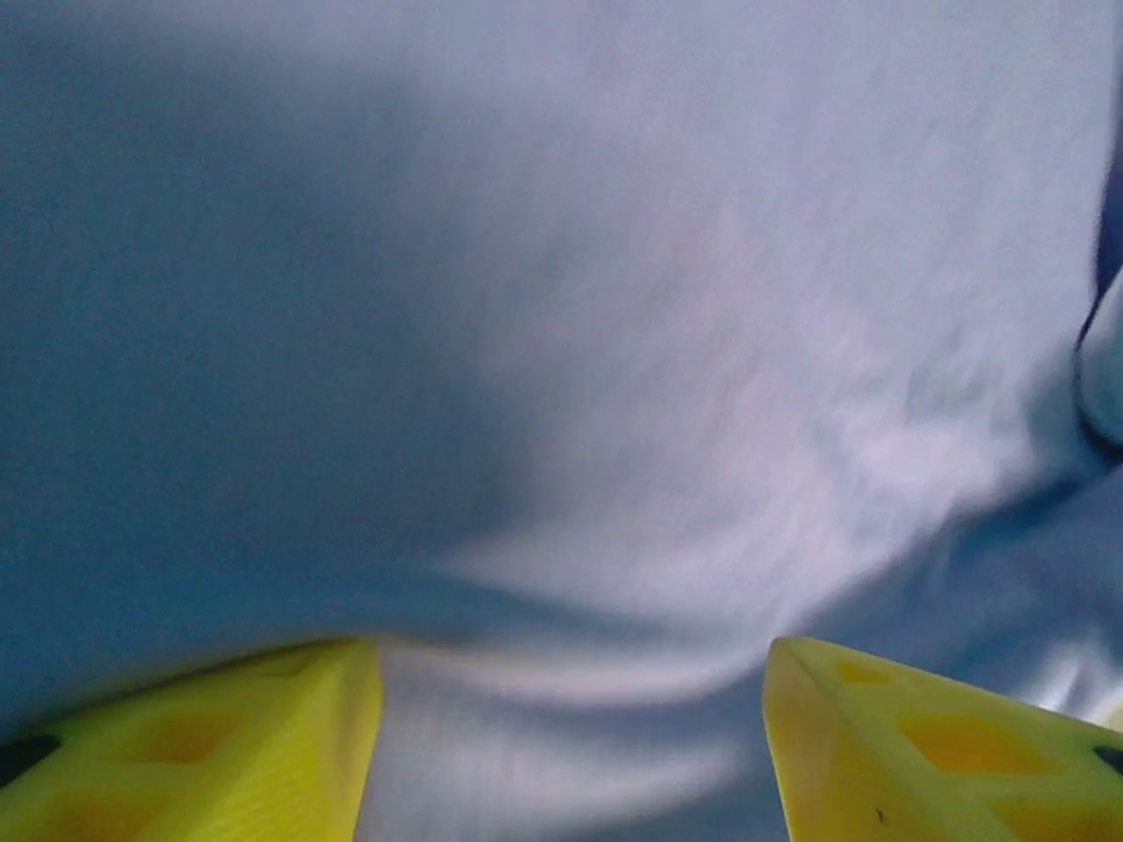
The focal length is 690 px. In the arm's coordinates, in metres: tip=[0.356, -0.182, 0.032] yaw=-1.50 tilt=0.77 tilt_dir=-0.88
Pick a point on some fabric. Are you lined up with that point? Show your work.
Fabric: pixel (583, 349)
Going straight down, the gripper lands at: (501, 633)
Error right in the picture ≈ 0.016 m
Error up in the picture ≈ 0.044 m
Picture right, in the arm's axes = (cos(yaw), sin(yaw)) = (cos(-1.50), sin(-1.50)) = (0.071, -0.997)
Picture up, in the arm's axes = (-sin(yaw), cos(yaw)) = (0.997, 0.071)
Move = error right · picture right + error up · picture up = 0.016 · (0.071, -0.997) + 0.044 · (0.997, 0.071) = (0.045, -0.013) m
Goal = tip + move = (0.356, -0.182) + (0.045, -0.013) = (0.401, -0.195) m
Length of the move = √(0.045² + (-0.013)²) = 0.047 m
Lined up (within 0.02 m)? 0.047 ≥ 0.02, so no
